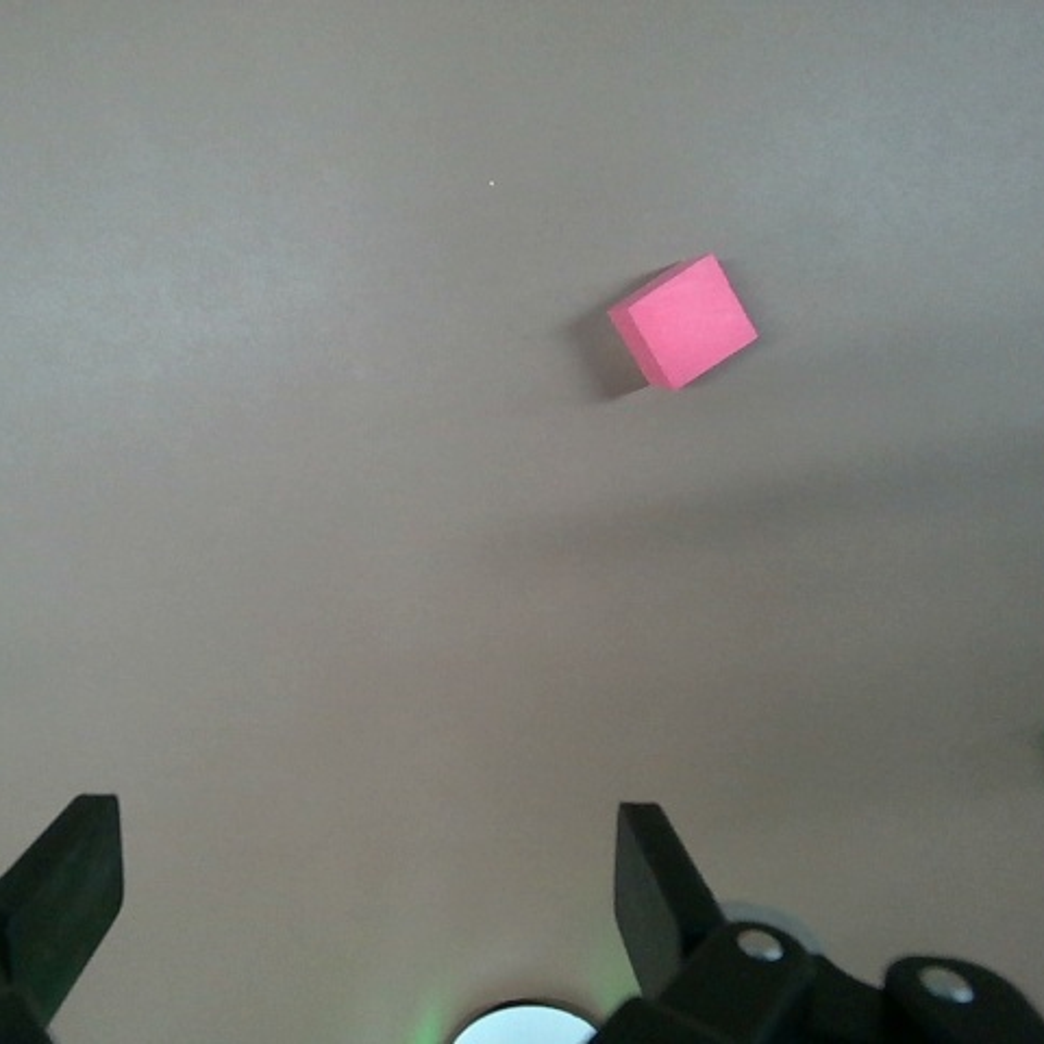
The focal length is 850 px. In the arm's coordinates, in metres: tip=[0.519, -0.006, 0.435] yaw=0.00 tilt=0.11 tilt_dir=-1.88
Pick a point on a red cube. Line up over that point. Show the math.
Red cube: pixel (684, 320)
Going straight down, the gripper lands at: (428, 499)
Error right in the picture ≈ 0.157 m
Error up in the picture ≈ 0.117 m
Picture right, in the arm's axes = (cos(yaw), sin(yaw)) = (cos(0.00), sin(0.00)) = (1.000, 0.000)
Picture up, in the arm's axes = (-sin(yaw), cos(yaw)) = (0.000, 1.000)
Move = error right × picture right + error up × picture up = 0.157 × (1.000, 0.000) + 0.117 × (0.000, 1.000) = (0.157, 0.117) m
Goal = tip + move = (0.519, -0.006) + (0.157, 0.117) = (0.676, 0.111) m
Length of the move = √(0.157² + 0.117²) = 0.196 m
Already lined up (within 0.02 m)? 0.196 ≥ 0.02, so no
